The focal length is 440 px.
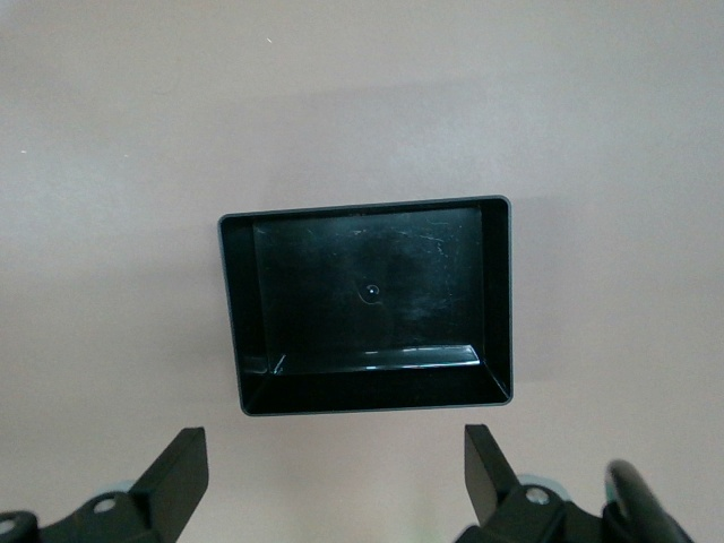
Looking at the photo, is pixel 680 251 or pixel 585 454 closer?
pixel 680 251

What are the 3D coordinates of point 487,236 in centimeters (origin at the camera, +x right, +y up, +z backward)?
(15.4, 4.6, -55.3)

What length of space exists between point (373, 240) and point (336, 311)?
0.360 feet

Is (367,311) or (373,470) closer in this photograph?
(367,311)

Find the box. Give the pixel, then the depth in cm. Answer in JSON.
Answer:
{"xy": [372, 391], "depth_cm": 55.6}

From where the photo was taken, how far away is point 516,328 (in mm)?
588

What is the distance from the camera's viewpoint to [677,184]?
54.4 centimetres

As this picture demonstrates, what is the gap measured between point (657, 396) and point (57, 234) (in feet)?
2.795

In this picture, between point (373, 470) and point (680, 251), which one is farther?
point (373, 470)

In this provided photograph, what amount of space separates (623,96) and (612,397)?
0.393 m

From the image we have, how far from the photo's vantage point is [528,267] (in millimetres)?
572

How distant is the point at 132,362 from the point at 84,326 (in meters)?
0.085

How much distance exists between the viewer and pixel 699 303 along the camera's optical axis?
22.39 inches

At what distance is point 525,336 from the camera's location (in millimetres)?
589

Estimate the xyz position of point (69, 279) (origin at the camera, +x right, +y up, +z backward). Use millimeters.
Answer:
(-412, -9, -605)

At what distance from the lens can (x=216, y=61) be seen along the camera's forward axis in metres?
0.544

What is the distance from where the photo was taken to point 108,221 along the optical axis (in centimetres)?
58.8

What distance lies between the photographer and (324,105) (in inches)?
21.59
